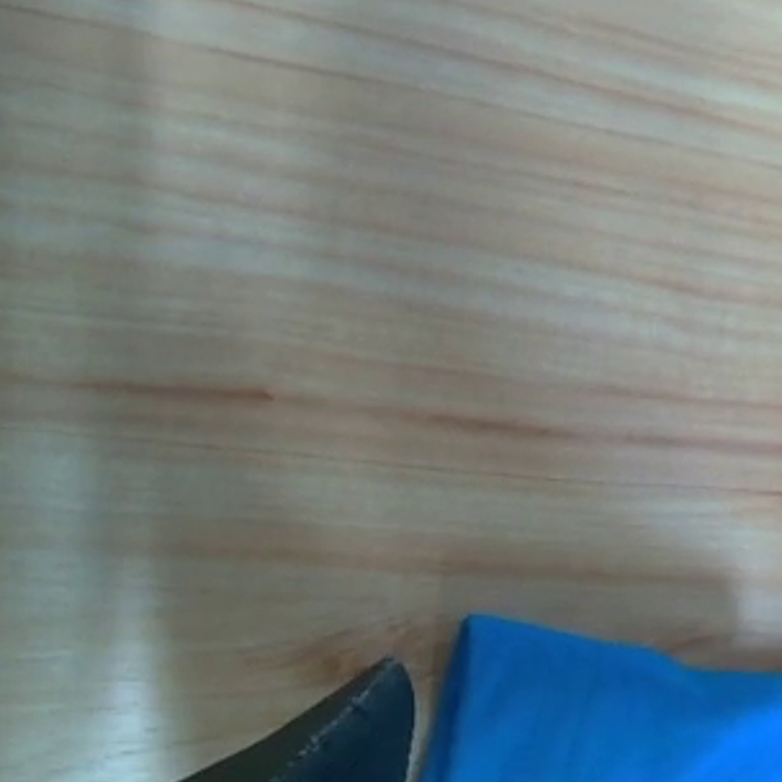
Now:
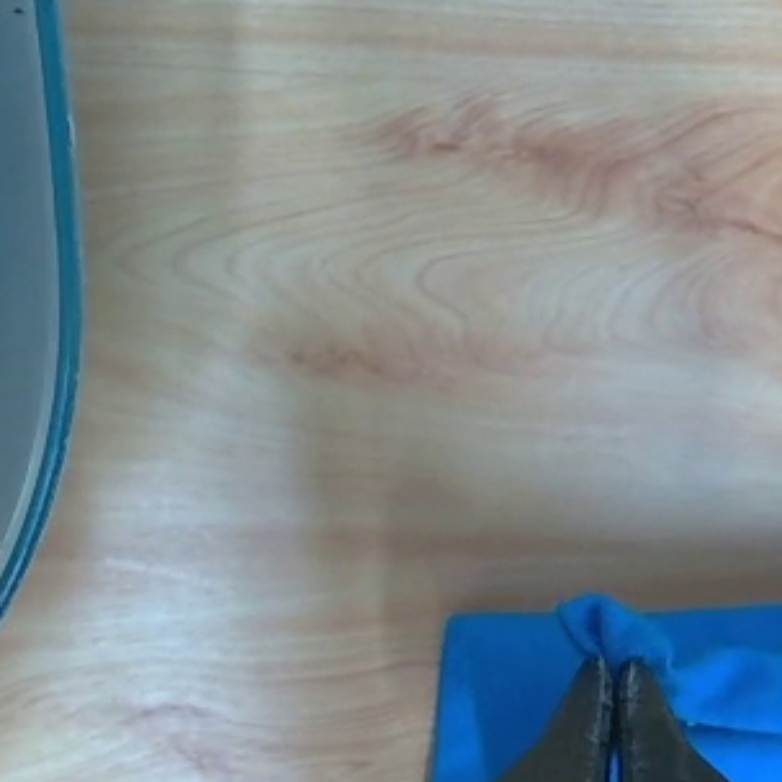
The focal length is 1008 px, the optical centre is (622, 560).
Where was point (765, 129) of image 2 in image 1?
[744, 655]
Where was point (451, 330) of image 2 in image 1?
out of view
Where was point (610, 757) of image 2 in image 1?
on the gripper
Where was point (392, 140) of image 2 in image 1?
[309, 664]
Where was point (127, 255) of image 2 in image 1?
out of view
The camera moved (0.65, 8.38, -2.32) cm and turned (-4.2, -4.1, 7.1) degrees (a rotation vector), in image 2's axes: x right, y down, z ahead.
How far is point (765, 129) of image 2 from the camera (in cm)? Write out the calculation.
Same point in image 1: (744, 655)
Lens distortion: small
Without the rotation = (744, 655) rotated by (4.2, 4.1, -7.1) degrees = (824, 561)
Shift in y = 561 - 129 = 432 px
Pixels from centre = 561 - 560 = 1 px
Depth = (focal length · move down - pixels from centre · move ahead) / shift = (1008 · 8.38 - 1 · (-2.32)) / 432 = (8447.04 - (-2.32)) / 432 = 8449.36 / 432 = 19.6 cm
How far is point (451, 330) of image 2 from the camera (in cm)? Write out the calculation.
Same point in image 1: out of view, so can't triangulate
Depth ≈ 18.7 cm
